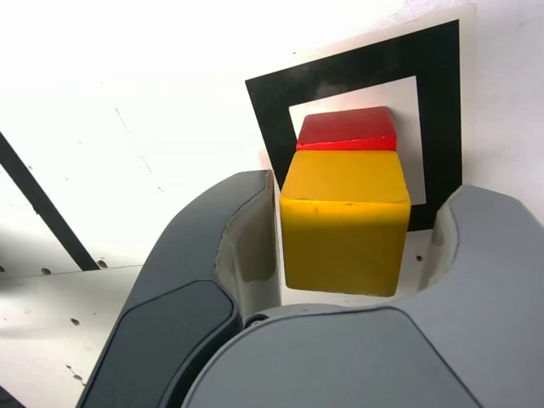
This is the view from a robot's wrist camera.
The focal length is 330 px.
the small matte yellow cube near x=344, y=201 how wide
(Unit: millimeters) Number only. 39
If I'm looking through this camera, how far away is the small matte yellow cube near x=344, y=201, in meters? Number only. 0.102
